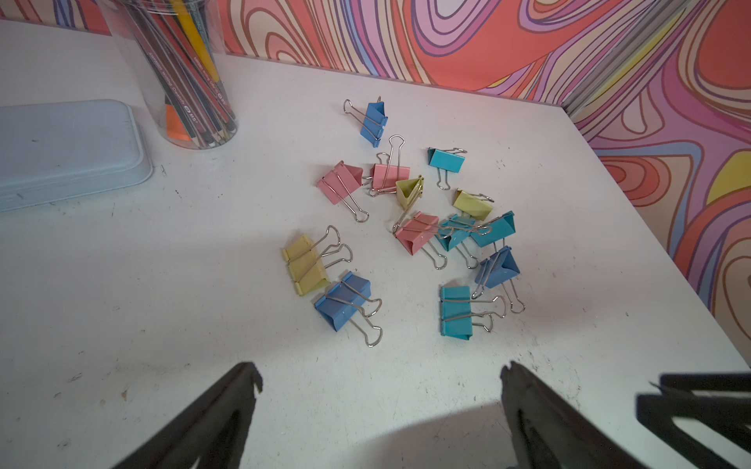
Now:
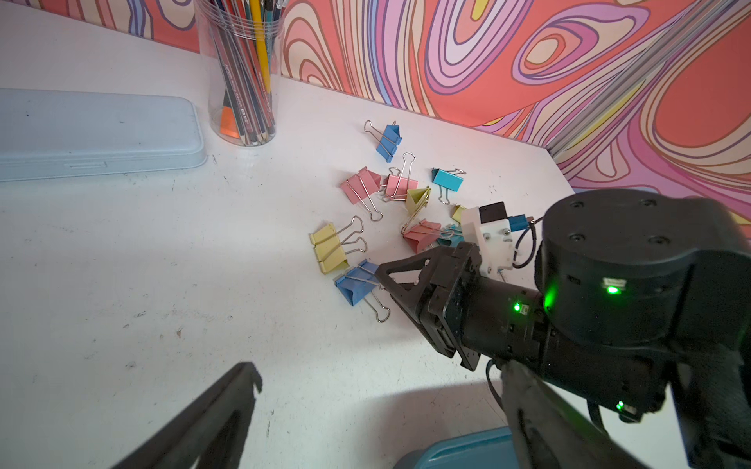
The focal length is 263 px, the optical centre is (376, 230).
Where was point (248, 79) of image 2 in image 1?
[184, 68]
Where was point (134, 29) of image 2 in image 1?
[63, 20]
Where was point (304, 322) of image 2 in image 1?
[278, 358]
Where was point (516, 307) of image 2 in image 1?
moved
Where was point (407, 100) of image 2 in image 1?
[396, 68]
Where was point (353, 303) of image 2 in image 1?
[337, 327]
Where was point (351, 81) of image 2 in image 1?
[327, 52]
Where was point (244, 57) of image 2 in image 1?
[168, 40]
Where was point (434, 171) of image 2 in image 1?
[430, 152]
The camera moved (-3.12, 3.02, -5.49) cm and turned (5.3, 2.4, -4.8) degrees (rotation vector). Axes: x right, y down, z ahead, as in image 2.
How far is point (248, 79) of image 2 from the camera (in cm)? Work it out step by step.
Same point in image 1: (184, 68)
Lens distortion: small, but non-square pixels can throw off triangulation
Estimated depth ≈ 30.3 cm
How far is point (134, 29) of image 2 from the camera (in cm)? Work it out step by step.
Same point in image 1: (63, 20)
Lens distortion: small, but non-square pixels can throw off triangulation
Estimated depth ≈ 39.7 cm
